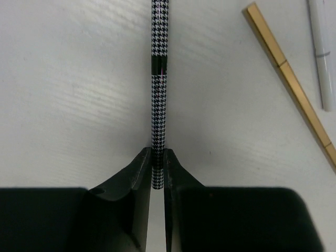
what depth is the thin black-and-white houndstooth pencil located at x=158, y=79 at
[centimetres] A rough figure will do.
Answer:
~12 cm
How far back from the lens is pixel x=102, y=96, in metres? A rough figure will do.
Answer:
~0.13 m
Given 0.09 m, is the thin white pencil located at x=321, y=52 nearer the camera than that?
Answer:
Nope
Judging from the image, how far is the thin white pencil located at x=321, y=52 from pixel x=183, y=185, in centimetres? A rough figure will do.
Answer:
~12 cm
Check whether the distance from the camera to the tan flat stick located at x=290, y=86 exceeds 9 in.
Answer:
Nope
